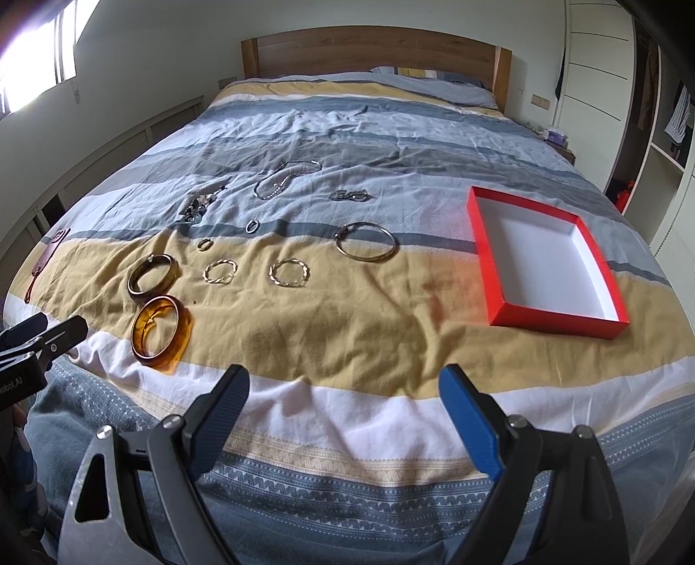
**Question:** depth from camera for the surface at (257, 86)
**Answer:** 1124 mm.

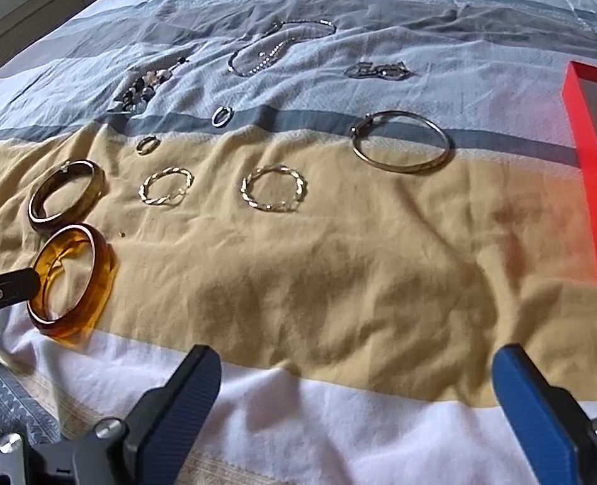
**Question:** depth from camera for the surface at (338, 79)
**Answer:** 317 mm.

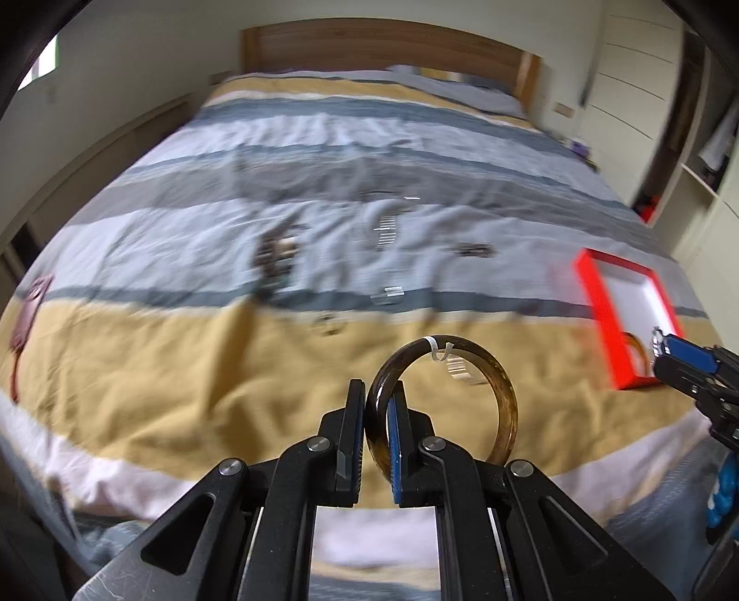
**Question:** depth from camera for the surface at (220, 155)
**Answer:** 495 mm.

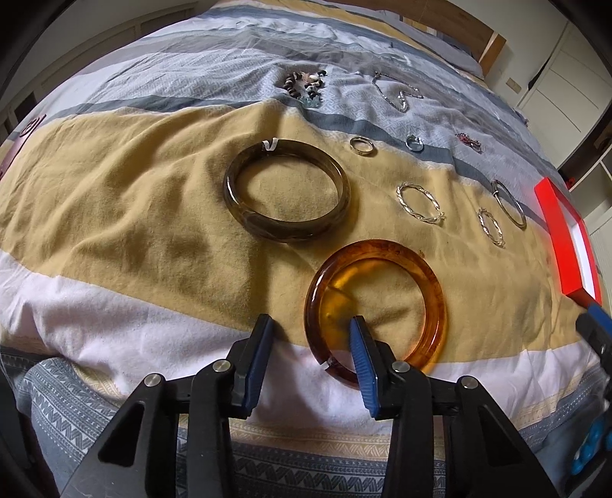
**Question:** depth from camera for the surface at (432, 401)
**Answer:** 61 mm.

